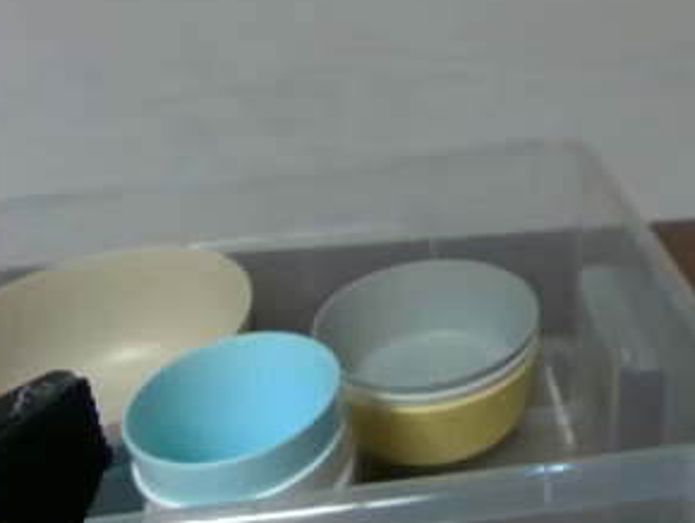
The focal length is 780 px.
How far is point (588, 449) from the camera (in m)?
0.396
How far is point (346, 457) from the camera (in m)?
0.275
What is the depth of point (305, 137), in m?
0.628
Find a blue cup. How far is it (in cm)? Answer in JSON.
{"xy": [236, 421], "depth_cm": 29.9}
